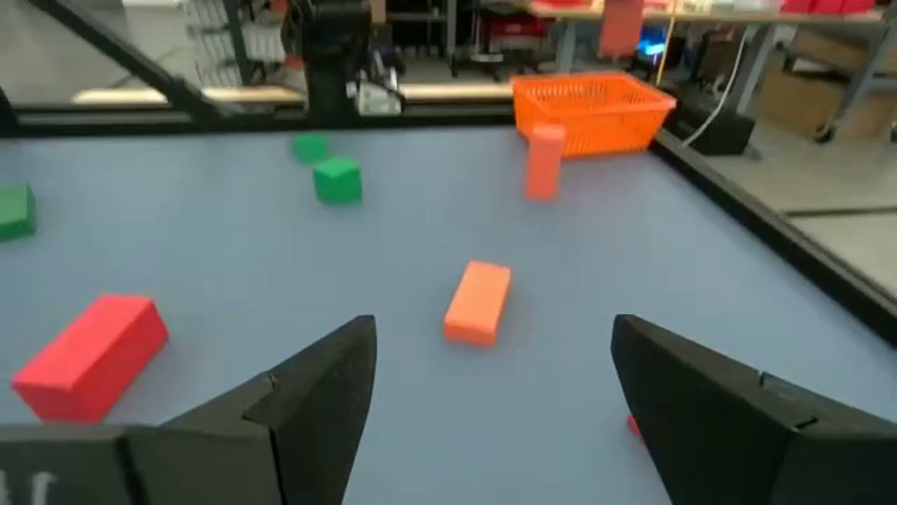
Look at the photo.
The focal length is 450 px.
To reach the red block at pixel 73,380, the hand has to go left.
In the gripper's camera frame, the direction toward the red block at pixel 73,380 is down.
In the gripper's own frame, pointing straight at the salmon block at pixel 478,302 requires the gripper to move down.
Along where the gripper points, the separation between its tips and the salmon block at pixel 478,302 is 6.0 inches.
